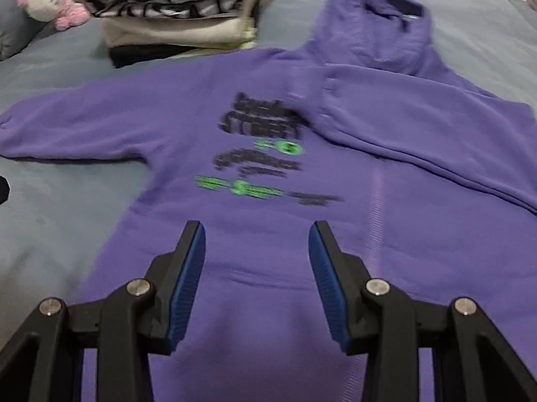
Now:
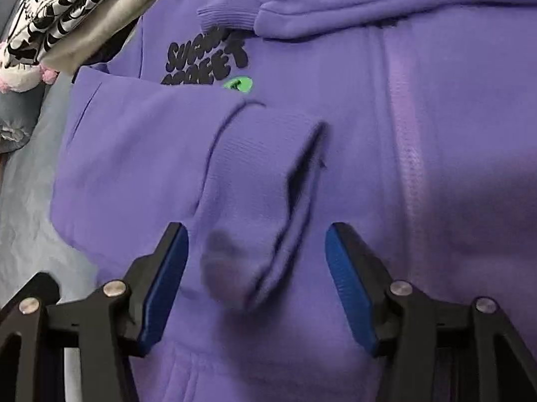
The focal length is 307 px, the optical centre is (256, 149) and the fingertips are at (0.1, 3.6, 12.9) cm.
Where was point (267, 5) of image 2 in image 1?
[326, 117]
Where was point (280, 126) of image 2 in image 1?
[308, 184]
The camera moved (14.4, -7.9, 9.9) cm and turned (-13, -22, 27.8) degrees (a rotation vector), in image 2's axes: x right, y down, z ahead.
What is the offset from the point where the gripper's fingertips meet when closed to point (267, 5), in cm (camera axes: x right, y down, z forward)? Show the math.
Same point in image 1: (326, 117)
Lens distortion: large, but it mostly cancels out here
Corrected for the turn = (326, 117) rotated by (13, 22, -27.8) degrees = (425, -37)
Shift in x = 425 - 267 = 158 px
Pixels from centre = 425 - 256 = 169 px
Depth = (focal length * move right - pixels from centre * move ahead) / shift = (307 * 14.4 - 169 * 9.9) / 158 = (4420.8 - 1673.1) / 158 = 2747.7 / 158 = 17.4 cm
Right of the camera ~ 0.7 cm
Down from the camera ~ -8.9 cm
From the fingertips = (right, down, depth) - fingertips = (0.7, -8.9, 17.4) - (0.1, 3.6, 12.9) = (0.6, -12.5, 4.5) cm
Is that point where the fingertips would close? no
